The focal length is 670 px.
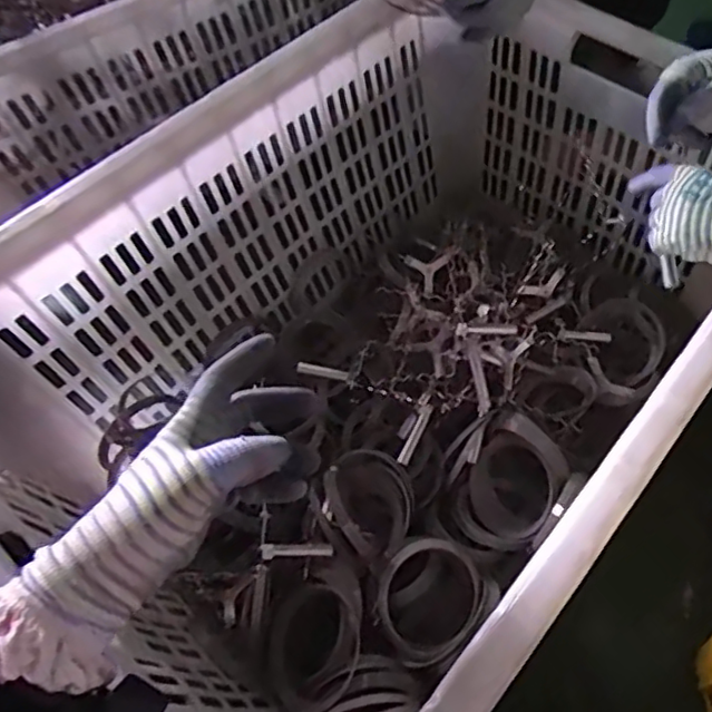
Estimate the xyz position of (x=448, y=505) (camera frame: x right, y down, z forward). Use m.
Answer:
(0.117, 0.177, 0.831)

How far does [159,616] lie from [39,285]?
331 millimetres

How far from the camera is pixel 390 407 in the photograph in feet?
3.006

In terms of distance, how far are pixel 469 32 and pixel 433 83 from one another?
0.225 m

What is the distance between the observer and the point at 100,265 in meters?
0.742

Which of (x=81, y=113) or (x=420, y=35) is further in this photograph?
(x=81, y=113)

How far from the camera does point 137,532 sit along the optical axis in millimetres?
387

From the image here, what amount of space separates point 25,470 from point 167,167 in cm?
36.0

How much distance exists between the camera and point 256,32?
3.218 ft

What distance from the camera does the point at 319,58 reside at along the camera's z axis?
2.524ft

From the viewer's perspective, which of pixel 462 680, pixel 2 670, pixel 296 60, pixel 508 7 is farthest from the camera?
pixel 296 60

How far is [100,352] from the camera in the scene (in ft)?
2.667

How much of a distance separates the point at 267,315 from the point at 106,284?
0.252 metres

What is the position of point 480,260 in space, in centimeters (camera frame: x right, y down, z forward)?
(18.5, -14.2, 95.8)

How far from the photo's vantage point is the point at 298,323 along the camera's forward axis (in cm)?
99.9

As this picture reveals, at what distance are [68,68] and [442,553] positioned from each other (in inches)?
29.08

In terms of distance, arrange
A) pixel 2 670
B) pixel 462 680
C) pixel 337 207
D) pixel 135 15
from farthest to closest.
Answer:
pixel 337 207, pixel 135 15, pixel 462 680, pixel 2 670

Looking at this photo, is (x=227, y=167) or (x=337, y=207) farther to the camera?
(x=337, y=207)

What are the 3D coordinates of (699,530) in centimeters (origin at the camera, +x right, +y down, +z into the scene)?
(41.7, 21.1, 78.3)

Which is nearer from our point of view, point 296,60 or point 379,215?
point 296,60

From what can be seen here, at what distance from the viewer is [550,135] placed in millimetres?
905

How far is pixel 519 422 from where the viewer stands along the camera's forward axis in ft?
2.571

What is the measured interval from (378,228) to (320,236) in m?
0.121
